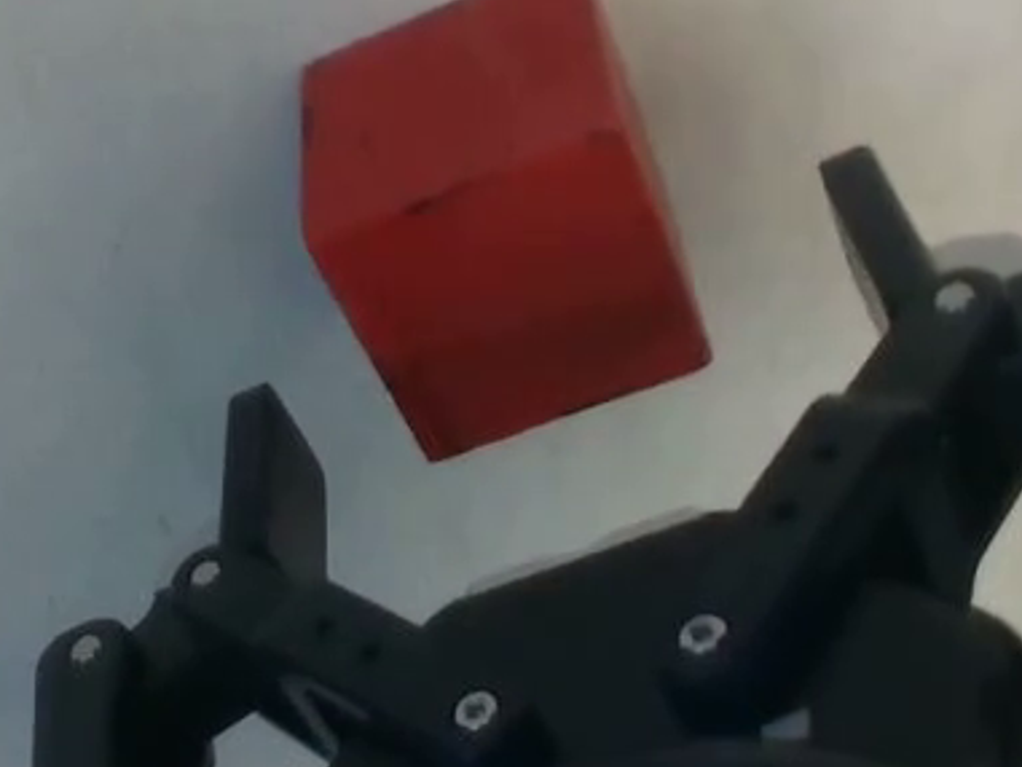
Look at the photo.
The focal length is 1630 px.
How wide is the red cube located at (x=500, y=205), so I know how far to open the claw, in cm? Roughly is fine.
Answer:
5
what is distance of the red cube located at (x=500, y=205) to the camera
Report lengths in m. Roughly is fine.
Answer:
0.22
